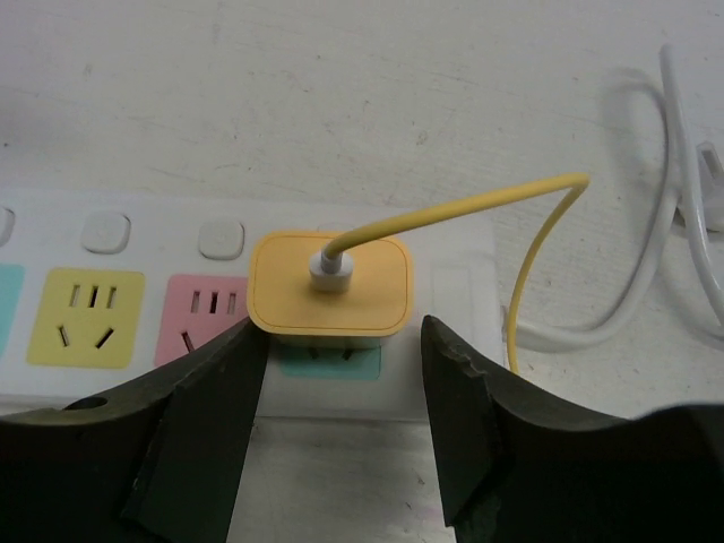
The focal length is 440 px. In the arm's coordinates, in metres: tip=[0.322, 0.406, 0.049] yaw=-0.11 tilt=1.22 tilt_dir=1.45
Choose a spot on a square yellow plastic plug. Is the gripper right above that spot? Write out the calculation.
Square yellow plastic plug: pixel (330, 296)
Going straight down, the gripper lands at: (343, 327)
Error right in the image: about -0.003 m
Error up in the image: about -0.001 m
Image right, in the arm's axes = (cos(yaw), sin(yaw)) = (cos(-0.11), sin(-0.11)) = (0.994, -0.110)
Image up, in the arm's axes = (-sin(yaw), cos(yaw)) = (0.110, 0.994)
Move = error right * image right + error up * image up = -0.003 * (0.994, -0.110) + (-0.001) * (0.110, 0.994) = (-0.003, -0.001) m
Target = tip + move = (0.322, 0.406) + (-0.003, -0.001) = (0.319, 0.405) m
Length of the move = sqrt((-0.003)^2 + (-0.001)^2) = 0.003 m
Lined up (within 0.02 m)? 0.003 < 0.02, so yes
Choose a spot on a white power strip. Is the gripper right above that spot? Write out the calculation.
White power strip: pixel (160, 221)
Going straight down, the gripper lands at: (343, 327)
Error right in the image: about -0.069 m
Error up in the image: about 0.039 m
Image right, in the arm's axes = (cos(yaw), sin(yaw)) = (cos(-0.11), sin(-0.11)) = (0.994, -0.110)
Image up, in the arm's axes = (-sin(yaw), cos(yaw)) = (0.110, 0.994)
Move = error right * image right + error up * image up = -0.069 * (0.994, -0.110) + 0.039 * (0.110, 0.994) = (-0.064, 0.046) m
Target = tip + move = (0.322, 0.406) + (-0.064, 0.046) = (0.258, 0.452) m
Length of the move = sqrt((-0.064)^2 + 0.046^2) = 0.079 m
Lined up (within 0.02 m)? 0.079 >= 0.02, so no
